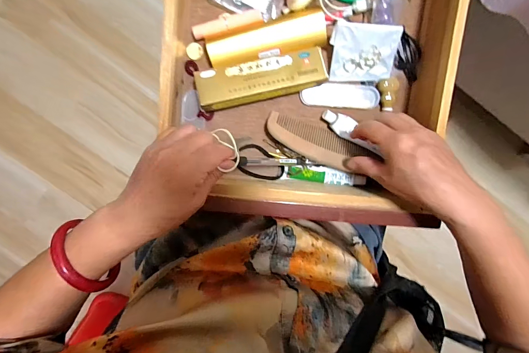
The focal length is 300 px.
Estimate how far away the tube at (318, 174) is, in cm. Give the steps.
Edges: (284, 169), (366, 181)
Real size ≈ 10.8 cm
Size in the image = √((366 - 284)² + (181 - 169)²) = 83 px
Distance from the camera = focal length · real size / size in the image = 300 · 10.8 / 83 = 39.0 cm
